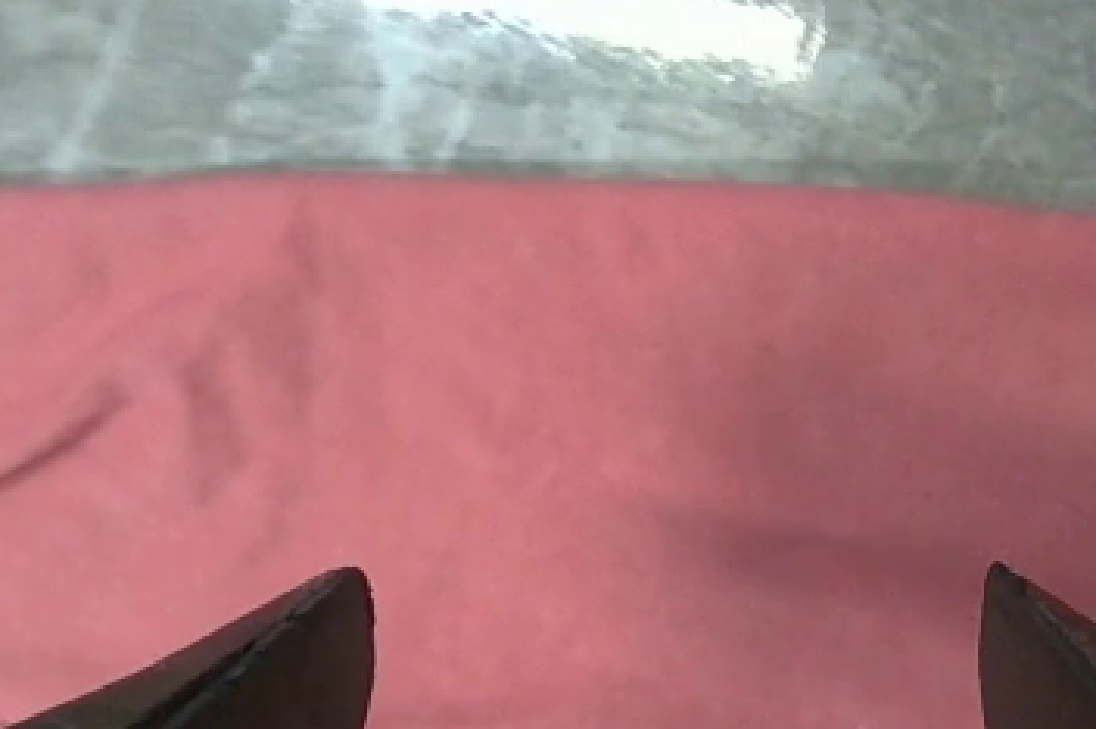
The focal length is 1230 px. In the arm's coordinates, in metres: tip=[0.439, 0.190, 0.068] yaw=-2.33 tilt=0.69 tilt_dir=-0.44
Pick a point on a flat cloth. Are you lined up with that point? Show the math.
Flat cloth: pixel (630, 425)
Going straight down, the gripper lands at: (762, 493)
Gap right in the image: about -0.022 m
Gap up in the image: about 0.011 m
Image right, in the arm's axes = (cos(yaw), sin(yaw)) = (cos(-2.33), sin(-2.33)) = (-0.688, -0.725)
Image up, in the arm's axes = (-sin(yaw), cos(yaw)) = (0.725, -0.688)
Move = gap right * image right + gap up * image up = -0.022 * (-0.688, -0.725) + 0.011 * (0.725, -0.688) = (0.023, 0.008) m
New position = tip + move = (0.439, 0.190) + (0.023, 0.008) = (0.462, 0.198) m
Distance to move = sqrt(0.023^2 + 0.008^2) = 0.024 m
Lined up (within 0.02 m)? 0.024 >= 0.02, so no
